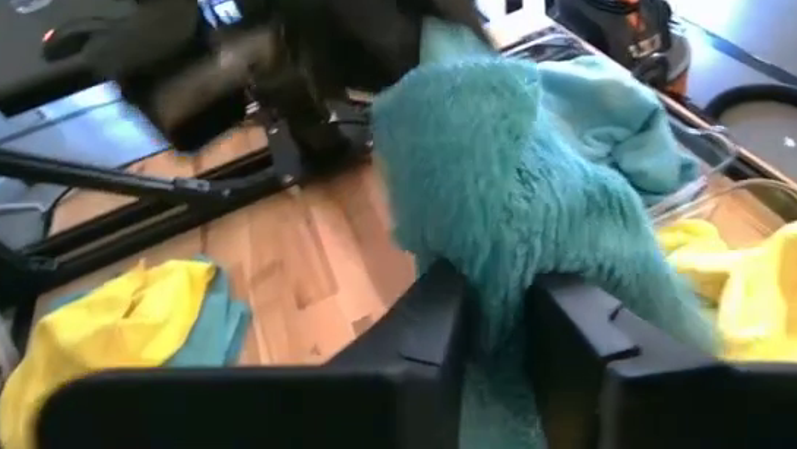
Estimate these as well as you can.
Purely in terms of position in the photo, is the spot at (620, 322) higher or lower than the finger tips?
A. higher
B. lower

B

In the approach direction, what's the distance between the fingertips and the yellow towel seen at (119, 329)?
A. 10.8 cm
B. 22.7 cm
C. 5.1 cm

B

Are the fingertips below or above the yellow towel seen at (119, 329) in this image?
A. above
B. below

A

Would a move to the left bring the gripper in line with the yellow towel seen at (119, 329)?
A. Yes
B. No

A

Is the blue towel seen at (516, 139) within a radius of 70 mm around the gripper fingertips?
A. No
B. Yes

B

